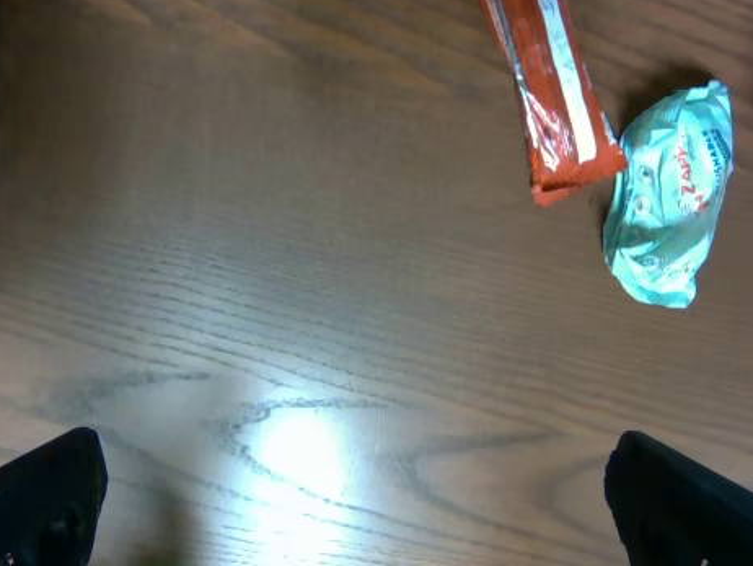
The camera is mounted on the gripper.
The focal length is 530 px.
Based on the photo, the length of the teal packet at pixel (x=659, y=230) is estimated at 4.6 inches.
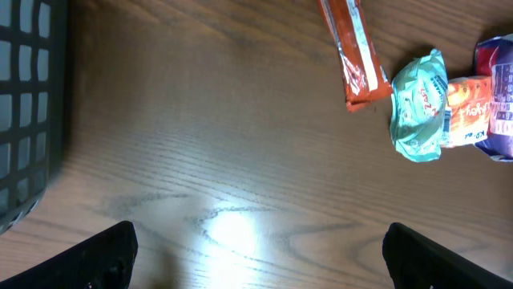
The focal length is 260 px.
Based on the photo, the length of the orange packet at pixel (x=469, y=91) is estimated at 2.9 inches.
